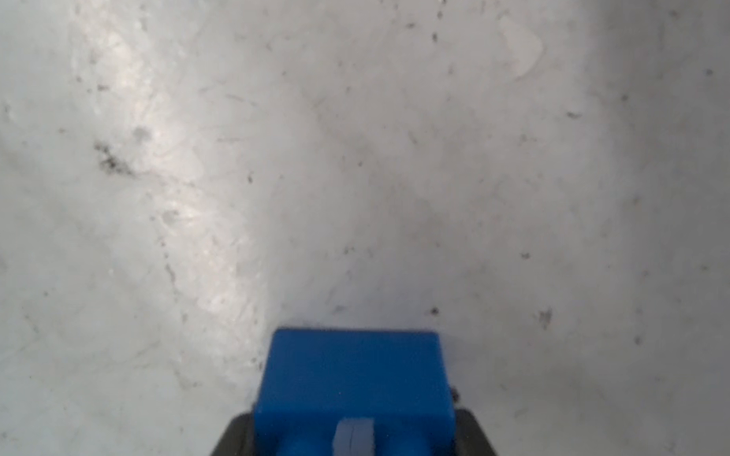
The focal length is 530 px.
How far would I have to move to get from the spot at pixel 340,87 to the spot at pixel 411,274 in a straight line?
1) 34 mm
2) 22 mm
=> 1) 34 mm
Along the viewing direction, how far away is the spot at pixel 340,87?
1) 41 mm
2) 84 mm
=> 2) 84 mm
Distance from the spot at pixel 728,167 to the spot at pixel 558,111?
1) 30 mm
2) 14 mm
=> 1) 30 mm
please estimate depth for the spot at pixel 83,25
1) 37 mm
2) 80 mm
3) 17 mm
=> 2) 80 mm
Could you estimate how far the spot at pixel 135,306 is from the camera?
1) 39 mm
2) 63 mm
3) 101 mm
=> 3) 101 mm
